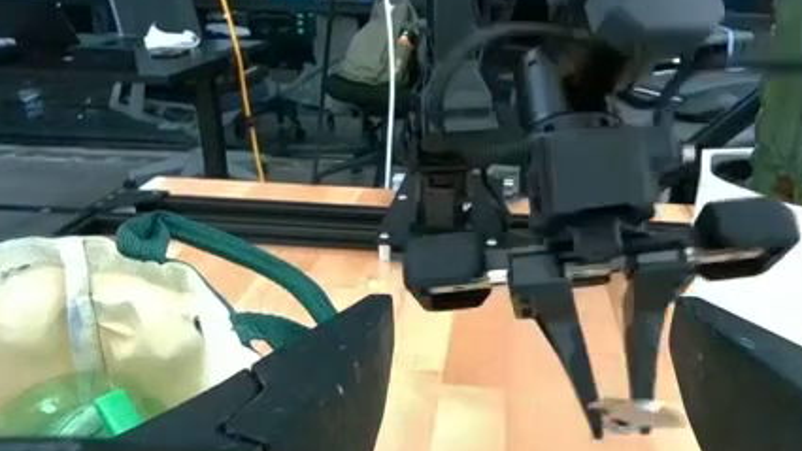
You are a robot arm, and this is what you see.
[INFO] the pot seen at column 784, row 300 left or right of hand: right
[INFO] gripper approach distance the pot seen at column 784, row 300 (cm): 31.6
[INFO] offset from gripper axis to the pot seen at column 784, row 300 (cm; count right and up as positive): (22.5, -16.3)
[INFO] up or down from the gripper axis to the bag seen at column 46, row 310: down
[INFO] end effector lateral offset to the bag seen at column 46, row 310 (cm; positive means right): -20.8
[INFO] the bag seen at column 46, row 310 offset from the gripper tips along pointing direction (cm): 15.0
